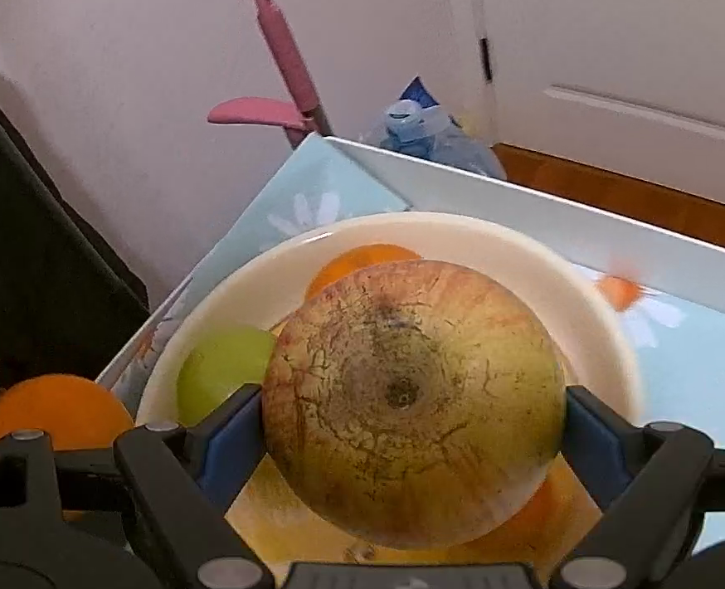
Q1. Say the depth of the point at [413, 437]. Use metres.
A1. 0.110 m

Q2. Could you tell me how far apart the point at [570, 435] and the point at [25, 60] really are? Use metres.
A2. 0.680 m

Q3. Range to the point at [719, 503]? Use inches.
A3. 3.1 in

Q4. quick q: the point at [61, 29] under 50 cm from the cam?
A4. no

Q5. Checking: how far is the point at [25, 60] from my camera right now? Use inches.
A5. 22.6 in

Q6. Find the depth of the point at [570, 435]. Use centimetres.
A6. 11.6 cm

